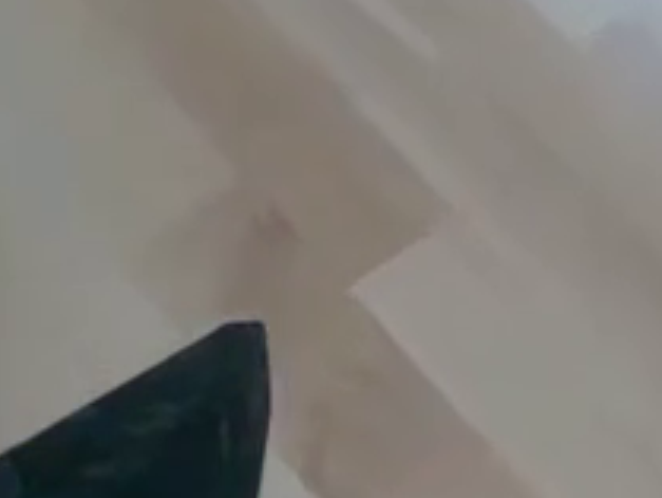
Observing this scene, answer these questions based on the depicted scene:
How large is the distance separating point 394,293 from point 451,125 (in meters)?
0.07

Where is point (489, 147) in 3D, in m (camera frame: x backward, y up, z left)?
(-0.349, 0.035, -0.056)

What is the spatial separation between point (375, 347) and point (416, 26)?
5.25 inches

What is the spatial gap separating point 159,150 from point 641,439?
0.17m

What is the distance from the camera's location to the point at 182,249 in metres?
0.31

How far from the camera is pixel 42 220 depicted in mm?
311

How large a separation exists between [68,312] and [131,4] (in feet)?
0.40

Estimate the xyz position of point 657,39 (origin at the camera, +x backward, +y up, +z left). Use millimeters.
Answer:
(-392, 83, -131)

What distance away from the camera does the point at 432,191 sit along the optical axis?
33.6 centimetres

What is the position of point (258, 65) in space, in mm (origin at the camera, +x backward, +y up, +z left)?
(-354, 63, 23)

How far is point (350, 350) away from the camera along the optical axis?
11.86 inches

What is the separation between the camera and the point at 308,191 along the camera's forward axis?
329mm

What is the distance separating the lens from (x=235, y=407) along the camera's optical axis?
9.2 centimetres

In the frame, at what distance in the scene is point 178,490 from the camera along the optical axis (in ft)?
0.27

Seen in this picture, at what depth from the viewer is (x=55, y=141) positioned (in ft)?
1.07

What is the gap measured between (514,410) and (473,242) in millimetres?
58

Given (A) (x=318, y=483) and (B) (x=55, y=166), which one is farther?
(B) (x=55, y=166)

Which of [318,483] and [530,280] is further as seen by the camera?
[530,280]

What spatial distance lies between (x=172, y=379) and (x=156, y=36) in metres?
0.28

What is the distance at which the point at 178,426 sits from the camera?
0.08 m
